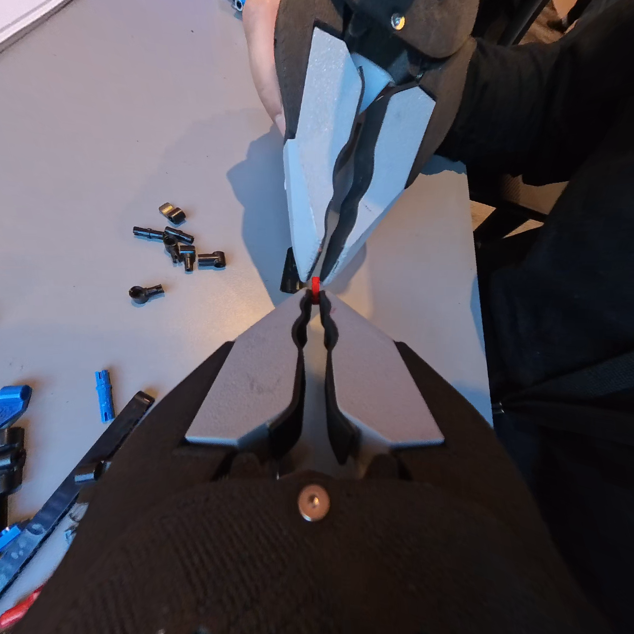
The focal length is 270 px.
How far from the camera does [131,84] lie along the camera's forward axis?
0.19m

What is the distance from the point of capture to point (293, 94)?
10.9 cm

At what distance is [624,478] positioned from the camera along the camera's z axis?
13.1 cm

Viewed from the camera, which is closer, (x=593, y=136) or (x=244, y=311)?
(x=244, y=311)

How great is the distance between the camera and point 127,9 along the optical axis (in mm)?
211

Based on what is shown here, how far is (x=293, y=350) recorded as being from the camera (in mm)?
93

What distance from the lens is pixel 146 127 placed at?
0.18 meters

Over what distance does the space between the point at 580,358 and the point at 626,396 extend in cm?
2.7

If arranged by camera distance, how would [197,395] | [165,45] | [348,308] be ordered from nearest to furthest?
[197,395] < [348,308] < [165,45]

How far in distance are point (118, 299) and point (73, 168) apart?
0.09 metres

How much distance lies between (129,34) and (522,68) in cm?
32.8

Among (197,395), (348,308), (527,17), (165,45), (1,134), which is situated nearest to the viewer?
(197,395)

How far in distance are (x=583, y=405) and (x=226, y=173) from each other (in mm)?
273

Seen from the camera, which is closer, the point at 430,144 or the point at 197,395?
the point at 197,395

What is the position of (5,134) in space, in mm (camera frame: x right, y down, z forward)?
(-179, -105, 153)

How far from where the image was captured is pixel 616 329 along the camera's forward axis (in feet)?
0.48

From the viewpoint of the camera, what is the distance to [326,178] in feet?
0.40

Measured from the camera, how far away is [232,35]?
24.1 cm

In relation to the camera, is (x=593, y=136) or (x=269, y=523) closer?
(x=269, y=523)

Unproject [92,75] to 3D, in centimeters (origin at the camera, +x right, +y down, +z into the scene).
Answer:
(-15.4, -16.6, 18.3)

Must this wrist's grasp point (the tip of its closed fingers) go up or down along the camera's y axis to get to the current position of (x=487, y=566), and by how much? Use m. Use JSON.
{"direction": "down", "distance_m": 0.055}

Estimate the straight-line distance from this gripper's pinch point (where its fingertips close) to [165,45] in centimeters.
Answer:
24.3

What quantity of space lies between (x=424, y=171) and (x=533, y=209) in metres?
0.19

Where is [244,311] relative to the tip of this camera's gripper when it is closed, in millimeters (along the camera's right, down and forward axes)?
(-45, 12, 12)

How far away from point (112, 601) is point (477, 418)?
8.0 centimetres

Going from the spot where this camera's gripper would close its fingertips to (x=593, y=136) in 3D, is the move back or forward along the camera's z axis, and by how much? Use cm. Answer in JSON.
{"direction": "forward", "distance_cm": 8.5}

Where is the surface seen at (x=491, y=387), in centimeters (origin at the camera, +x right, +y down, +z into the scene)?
(13.9, 5.6, 21.2)
